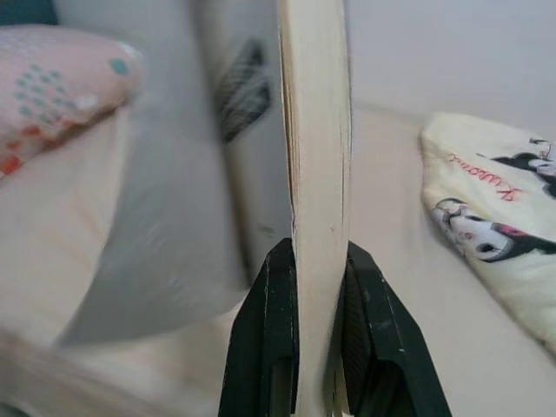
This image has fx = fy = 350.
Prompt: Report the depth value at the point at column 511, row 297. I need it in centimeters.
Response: The camera is separated from the point at column 511, row 297 by 48.9 centimeters.

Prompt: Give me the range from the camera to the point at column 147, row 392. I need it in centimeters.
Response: The estimated depth of the point at column 147, row 392 from the camera is 39.1 centimeters.

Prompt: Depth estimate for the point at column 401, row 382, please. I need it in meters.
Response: Seen from the camera, the point at column 401, row 382 lies at a depth of 0.062 meters.

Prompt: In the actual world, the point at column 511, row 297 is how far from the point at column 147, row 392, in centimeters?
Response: From the point at column 511, row 297 to the point at column 147, row 392 it is 48.4 centimeters.

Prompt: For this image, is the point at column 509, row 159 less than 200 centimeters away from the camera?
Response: Yes.

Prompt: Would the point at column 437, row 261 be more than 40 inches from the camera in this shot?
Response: No.

